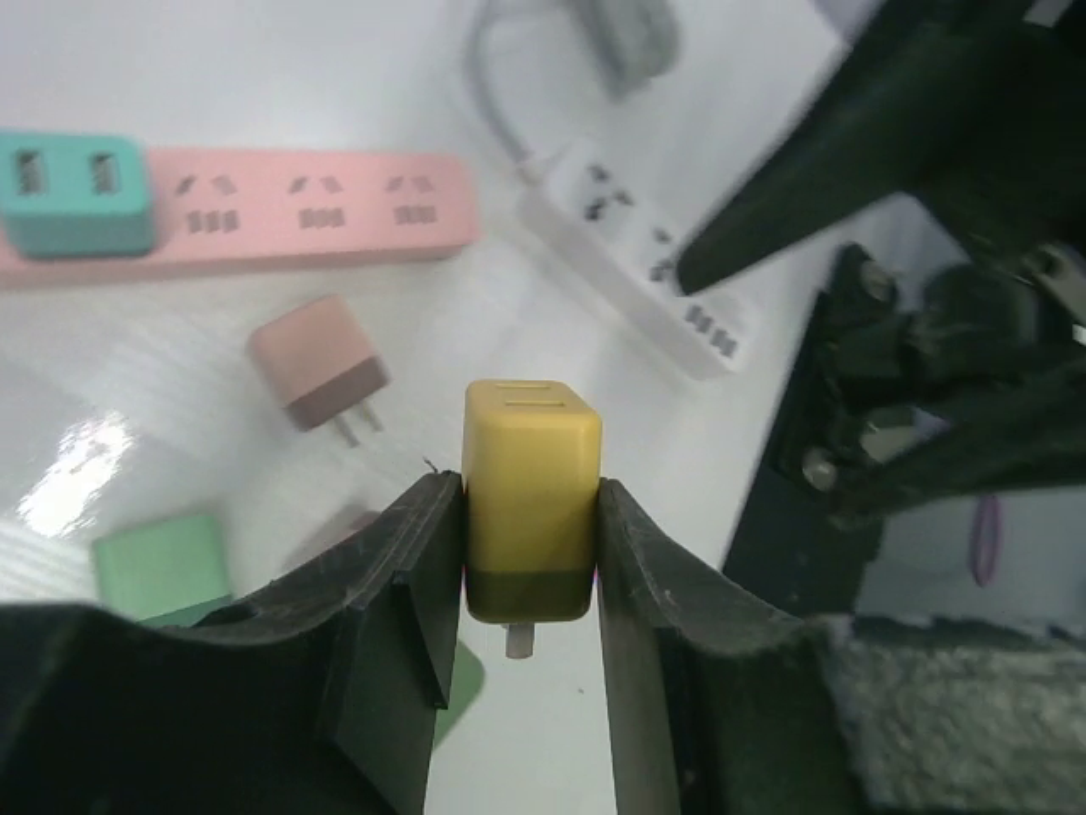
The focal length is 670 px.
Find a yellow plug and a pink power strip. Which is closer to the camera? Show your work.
Yellow plug: pixel (533, 437), depth ≈ 12.7 cm
Pink power strip: pixel (235, 211), depth ≈ 25.7 cm
Compare the depths: 12.7 < 25.7
Closer: yellow plug
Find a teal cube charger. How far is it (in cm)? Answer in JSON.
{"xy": [77, 199], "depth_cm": 19.2}
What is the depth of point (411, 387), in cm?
31.6
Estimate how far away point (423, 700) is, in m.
0.106
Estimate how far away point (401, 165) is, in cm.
29.5
